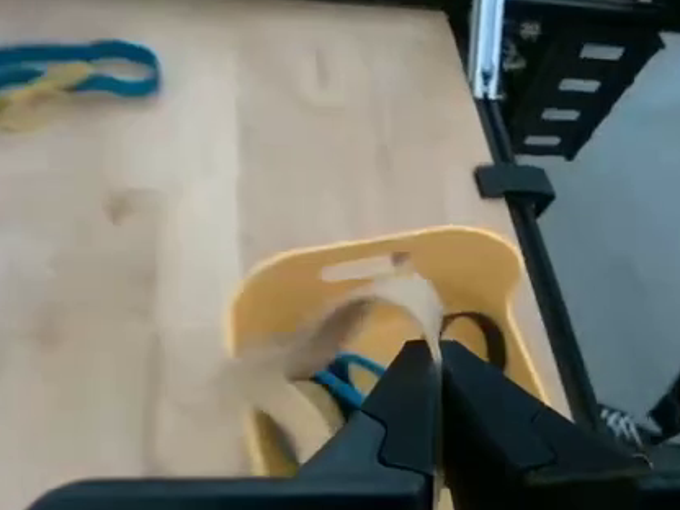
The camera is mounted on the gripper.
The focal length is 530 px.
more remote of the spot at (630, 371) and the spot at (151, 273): The spot at (630, 371)
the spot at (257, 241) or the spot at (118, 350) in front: The spot at (118, 350)
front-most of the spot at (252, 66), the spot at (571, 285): The spot at (252, 66)
